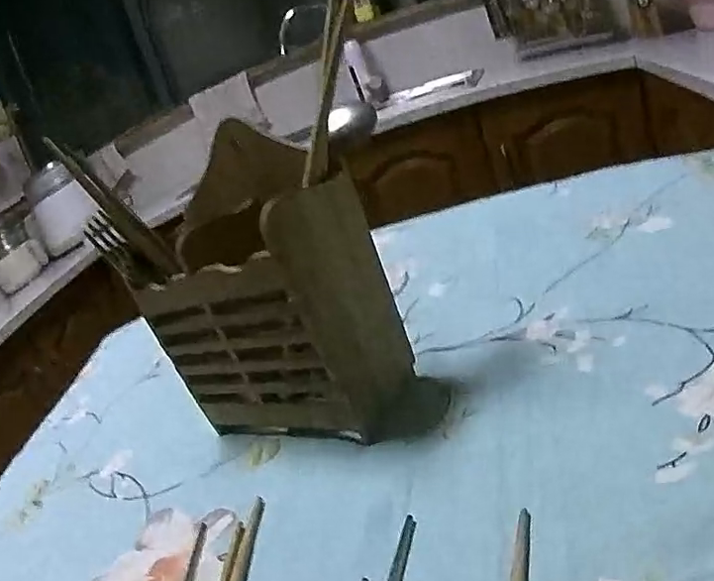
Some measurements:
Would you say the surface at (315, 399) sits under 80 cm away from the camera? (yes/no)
Yes
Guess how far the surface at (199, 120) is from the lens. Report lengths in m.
1.975
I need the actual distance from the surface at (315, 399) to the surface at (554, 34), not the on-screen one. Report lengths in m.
1.489
